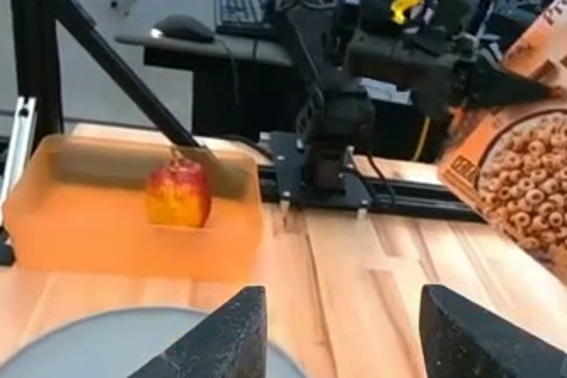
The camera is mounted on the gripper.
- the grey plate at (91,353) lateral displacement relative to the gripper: 18.2 cm left
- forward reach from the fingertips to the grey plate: 29.4 cm
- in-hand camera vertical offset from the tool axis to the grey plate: 21.8 cm down
